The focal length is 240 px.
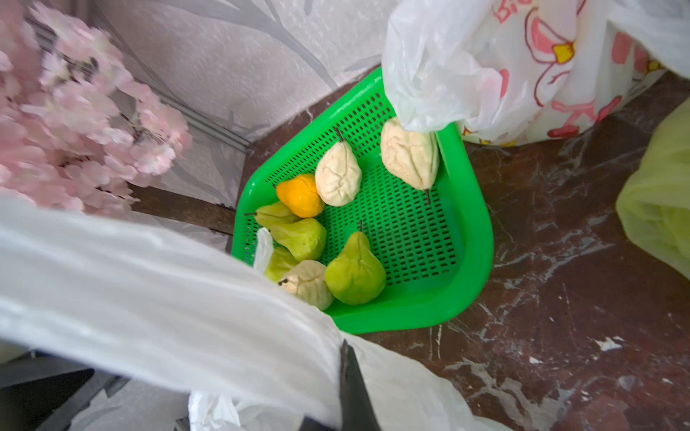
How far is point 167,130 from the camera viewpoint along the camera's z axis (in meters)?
0.348

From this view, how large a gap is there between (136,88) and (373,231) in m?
0.355

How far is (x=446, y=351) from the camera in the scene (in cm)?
25.3

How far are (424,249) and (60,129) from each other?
499 millimetres

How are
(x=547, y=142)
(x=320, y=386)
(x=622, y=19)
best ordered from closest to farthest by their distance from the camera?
(x=320, y=386) < (x=622, y=19) < (x=547, y=142)

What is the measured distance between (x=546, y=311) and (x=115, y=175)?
57.2 centimetres

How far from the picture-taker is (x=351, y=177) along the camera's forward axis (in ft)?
1.142

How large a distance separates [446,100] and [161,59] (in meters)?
0.621

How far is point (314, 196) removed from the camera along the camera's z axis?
381mm

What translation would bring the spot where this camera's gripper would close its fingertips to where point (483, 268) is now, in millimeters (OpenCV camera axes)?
(102, -17, 73)

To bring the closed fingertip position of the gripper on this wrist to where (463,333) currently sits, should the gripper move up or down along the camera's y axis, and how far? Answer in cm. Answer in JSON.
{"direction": "down", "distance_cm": 6.1}

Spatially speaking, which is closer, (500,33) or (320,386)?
(320,386)

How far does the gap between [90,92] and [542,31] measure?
42.1cm

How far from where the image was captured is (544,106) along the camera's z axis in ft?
0.575

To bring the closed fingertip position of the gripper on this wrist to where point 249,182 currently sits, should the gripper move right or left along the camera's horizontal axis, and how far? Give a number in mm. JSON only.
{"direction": "left", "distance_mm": 162}

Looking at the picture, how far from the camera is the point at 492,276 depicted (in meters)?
0.244

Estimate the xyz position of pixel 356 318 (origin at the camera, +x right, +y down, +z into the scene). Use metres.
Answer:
(0.018, 0.089, 0.227)

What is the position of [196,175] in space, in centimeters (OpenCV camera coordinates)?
(-40.2, -11.1, 69.5)

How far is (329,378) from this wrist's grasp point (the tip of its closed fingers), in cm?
2.1

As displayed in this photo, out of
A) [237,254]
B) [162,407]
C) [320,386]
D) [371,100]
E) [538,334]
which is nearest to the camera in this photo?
[320,386]

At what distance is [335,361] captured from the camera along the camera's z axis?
0.267 feet

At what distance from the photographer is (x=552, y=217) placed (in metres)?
0.225

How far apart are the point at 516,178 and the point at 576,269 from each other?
0.304 feet

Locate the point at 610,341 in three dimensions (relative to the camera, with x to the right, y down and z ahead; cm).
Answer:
(20.8, 8.8, 18.4)

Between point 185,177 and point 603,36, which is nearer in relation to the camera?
point 603,36

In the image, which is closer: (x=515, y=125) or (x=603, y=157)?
(x=515, y=125)

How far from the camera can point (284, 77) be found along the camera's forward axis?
0.537 m
